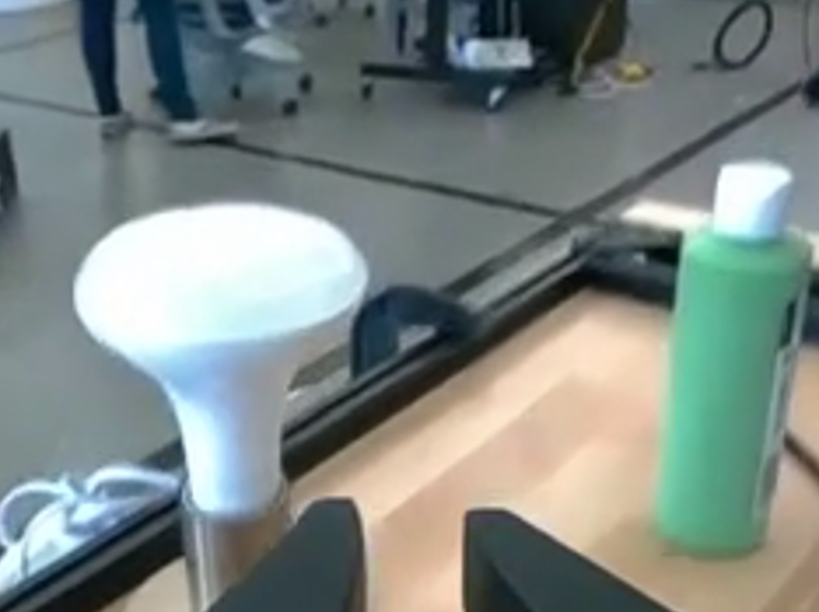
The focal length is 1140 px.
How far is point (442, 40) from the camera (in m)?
4.380
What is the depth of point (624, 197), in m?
3.298
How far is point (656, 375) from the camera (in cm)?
63.2
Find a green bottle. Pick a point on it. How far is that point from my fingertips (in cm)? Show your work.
Where the fingertips would meet: at (413, 551), depth ≈ 11.0 cm
Green bottle: at (743, 260), depth ≈ 42.8 cm
Ahead = object depth - fingertip depth = 42.8 - 11.0 = 31.8 cm
Right of the fingertips ≈ 15.5 cm
Down from the fingertips ≈ -5.4 cm
Straight-line distance = √(ahead² + right² + down²) = √(31.8² + 15.5² + (-5.4)²) = 35.8 cm
